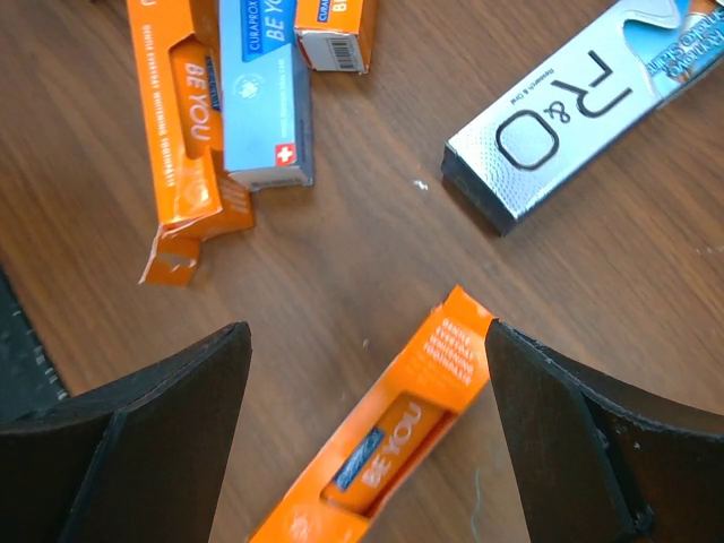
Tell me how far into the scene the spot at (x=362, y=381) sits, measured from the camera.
It's roughly 0.231 m from the lens.

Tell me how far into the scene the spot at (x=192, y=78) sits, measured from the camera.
It's roughly 0.230 m from the lens.

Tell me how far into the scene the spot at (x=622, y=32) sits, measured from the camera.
It's roughly 0.195 m from the lens.

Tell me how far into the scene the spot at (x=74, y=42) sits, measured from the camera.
It's roughly 0.273 m from the lens.

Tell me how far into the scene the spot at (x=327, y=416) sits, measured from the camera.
It's roughly 0.231 m from the lens.

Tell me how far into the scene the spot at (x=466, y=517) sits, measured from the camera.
It's roughly 0.218 m from the lens.

